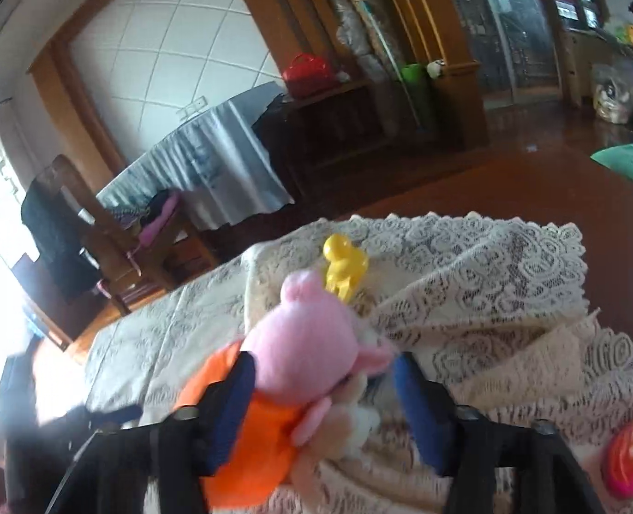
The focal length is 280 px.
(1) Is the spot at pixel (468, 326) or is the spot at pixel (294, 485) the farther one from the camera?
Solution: the spot at pixel (468, 326)
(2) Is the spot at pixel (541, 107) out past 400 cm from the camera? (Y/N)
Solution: N
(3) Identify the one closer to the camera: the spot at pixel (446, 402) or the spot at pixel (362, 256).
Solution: the spot at pixel (446, 402)
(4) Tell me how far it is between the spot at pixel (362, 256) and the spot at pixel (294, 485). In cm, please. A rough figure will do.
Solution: 24 cm
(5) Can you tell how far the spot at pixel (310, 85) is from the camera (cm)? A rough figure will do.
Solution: 156 cm
